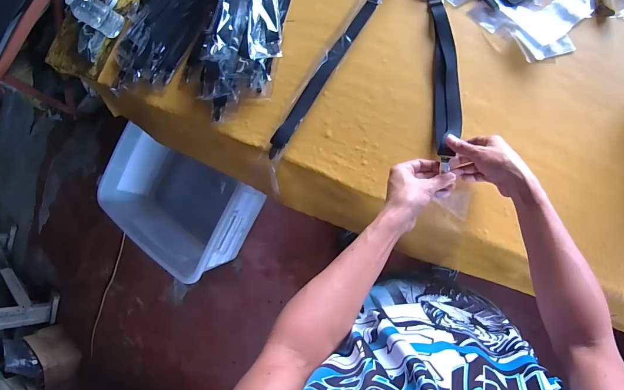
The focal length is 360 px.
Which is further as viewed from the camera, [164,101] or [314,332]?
[164,101]

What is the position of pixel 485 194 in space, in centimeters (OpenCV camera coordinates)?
(26.0, -0.2, 50.3)

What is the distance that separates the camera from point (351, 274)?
0.41m

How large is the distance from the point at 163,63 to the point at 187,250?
76.4 cm

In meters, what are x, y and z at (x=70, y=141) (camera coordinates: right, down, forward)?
(-1.252, -0.272, 1.525)

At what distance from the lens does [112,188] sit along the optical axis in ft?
3.92

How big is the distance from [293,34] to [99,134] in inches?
55.45

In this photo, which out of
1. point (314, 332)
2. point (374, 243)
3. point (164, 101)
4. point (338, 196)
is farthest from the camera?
point (164, 101)

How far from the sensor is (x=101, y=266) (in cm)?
147.3

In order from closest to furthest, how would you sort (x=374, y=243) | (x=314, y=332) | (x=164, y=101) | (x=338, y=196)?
(x=314, y=332)
(x=374, y=243)
(x=338, y=196)
(x=164, y=101)

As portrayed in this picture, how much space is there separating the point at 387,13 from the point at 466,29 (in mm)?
144

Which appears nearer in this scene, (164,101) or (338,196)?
(338,196)

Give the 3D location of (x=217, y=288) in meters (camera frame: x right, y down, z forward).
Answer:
(-0.397, 0.368, 1.415)

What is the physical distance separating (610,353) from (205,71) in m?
0.73

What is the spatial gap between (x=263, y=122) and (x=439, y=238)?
0.36 meters

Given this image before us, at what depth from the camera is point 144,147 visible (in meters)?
1.27

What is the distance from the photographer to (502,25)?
524 millimetres

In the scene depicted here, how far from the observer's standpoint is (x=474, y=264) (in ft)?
1.82

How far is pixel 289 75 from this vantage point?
618mm

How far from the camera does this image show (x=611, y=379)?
0.680 ft

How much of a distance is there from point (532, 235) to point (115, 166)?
1.30 metres

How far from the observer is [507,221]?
19.58 inches
